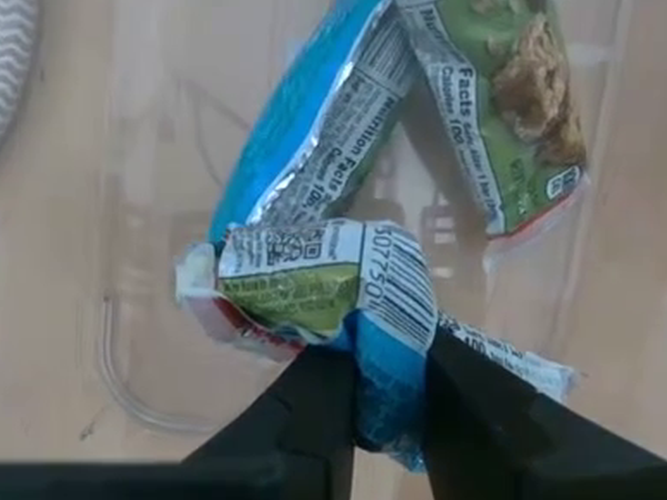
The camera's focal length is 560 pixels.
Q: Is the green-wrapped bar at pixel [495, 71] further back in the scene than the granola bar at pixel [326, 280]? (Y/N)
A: Y
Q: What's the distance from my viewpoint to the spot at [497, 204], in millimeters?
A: approximately 147 mm
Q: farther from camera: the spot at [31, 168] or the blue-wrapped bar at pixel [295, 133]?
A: the spot at [31, 168]
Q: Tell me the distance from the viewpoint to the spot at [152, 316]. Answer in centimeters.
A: approximately 17.5 cm
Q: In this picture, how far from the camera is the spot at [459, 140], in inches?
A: approximately 5.5 in
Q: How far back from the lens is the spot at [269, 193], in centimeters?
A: approximately 13.9 cm
